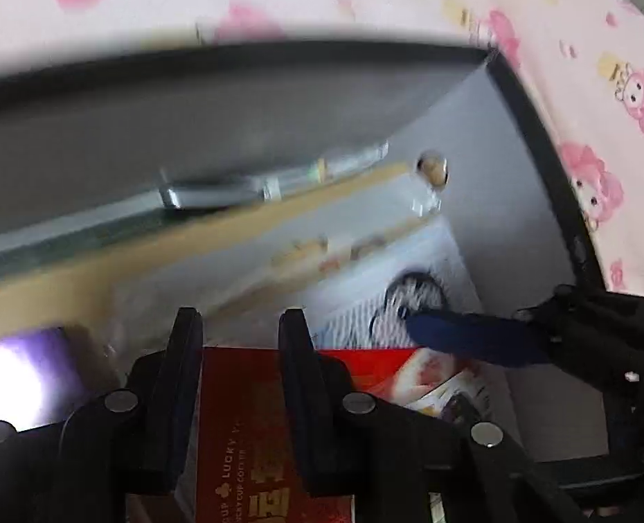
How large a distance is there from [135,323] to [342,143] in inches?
5.04

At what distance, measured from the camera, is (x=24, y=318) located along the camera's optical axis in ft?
0.349

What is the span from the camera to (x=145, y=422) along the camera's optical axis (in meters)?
0.076

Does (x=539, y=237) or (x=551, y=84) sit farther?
(x=551, y=84)

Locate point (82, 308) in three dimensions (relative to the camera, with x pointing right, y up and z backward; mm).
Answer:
(-73, -16, -118)

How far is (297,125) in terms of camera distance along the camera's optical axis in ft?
0.535

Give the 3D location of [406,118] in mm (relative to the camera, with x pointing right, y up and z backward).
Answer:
(44, 69, -200)

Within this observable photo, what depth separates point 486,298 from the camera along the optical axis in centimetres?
20.4

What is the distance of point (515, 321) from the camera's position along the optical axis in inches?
5.55

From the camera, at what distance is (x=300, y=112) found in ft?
0.507

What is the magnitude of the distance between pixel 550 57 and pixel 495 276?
275mm

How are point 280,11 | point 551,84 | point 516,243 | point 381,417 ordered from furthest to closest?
point 551,84
point 280,11
point 516,243
point 381,417

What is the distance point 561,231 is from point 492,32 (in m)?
0.261

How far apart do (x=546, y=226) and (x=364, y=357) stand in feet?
0.317

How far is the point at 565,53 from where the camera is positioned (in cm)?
33.4

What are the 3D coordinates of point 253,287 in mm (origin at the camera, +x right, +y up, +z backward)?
(-24, -9, -151)

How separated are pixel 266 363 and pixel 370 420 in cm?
6.2

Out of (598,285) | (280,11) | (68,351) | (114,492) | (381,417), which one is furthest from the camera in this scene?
(280,11)

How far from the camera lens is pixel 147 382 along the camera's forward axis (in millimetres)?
87

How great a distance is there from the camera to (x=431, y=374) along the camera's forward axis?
0.177 m

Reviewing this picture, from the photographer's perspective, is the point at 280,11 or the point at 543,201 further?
the point at 280,11

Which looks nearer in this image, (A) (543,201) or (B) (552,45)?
(A) (543,201)

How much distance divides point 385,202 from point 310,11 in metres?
0.136
